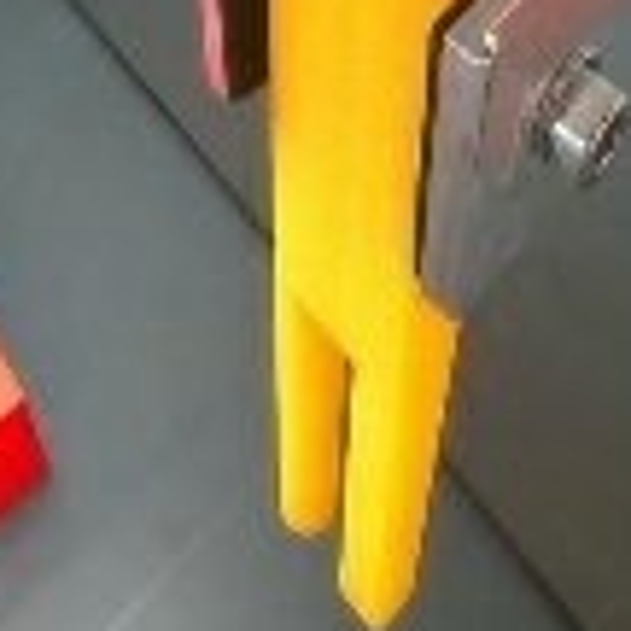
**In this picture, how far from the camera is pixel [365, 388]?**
It's 6.9in away.

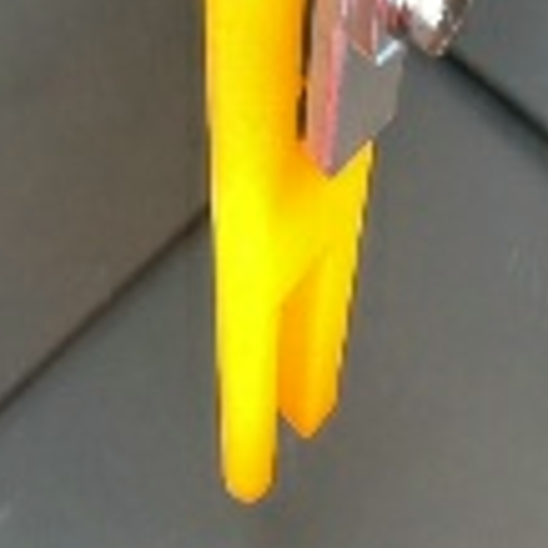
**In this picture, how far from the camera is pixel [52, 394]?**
It's 12.9in away.

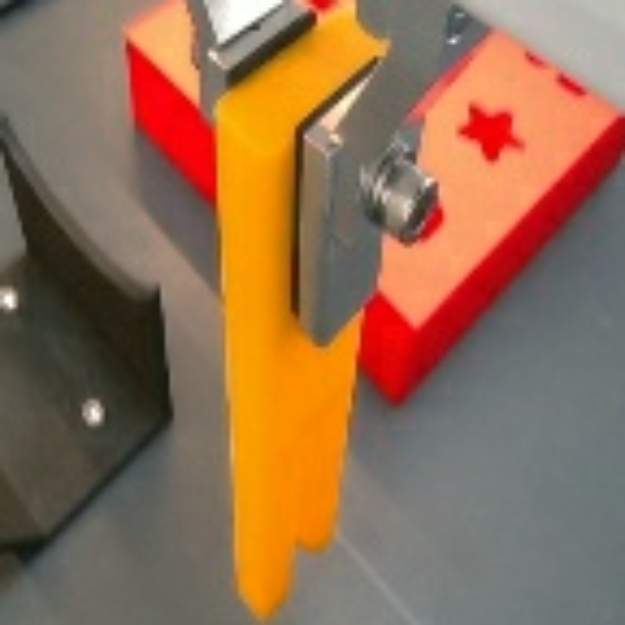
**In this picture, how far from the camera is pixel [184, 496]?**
It's 12.6in away.

